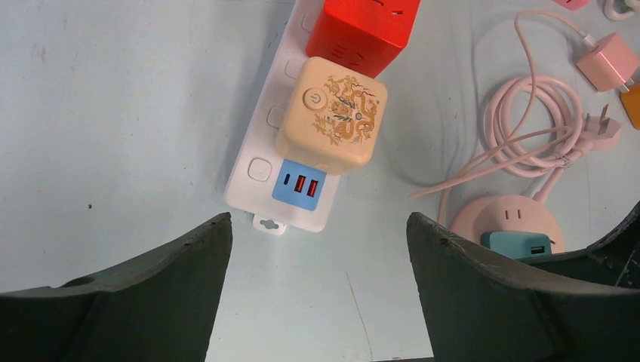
Input: Would moving the teal plug leftward in the camera view bring it horizontally closer to the red cube seen at 361,33?
Output: yes
Input: Setting something down next to the white power strip but not between the teal plug and the white power strip, which side of the white power strip should it go, right or left?
Output: left
Input: If you swept your eyes down from the top edge of the picture, which of the white power strip or the teal plug would you come to first?
Output: the white power strip
Input: As the camera sees it, on which side, left or right, is the red cube seen at 361,33 free to be touched without a sideways swipe also catching the white power strip?
Output: right
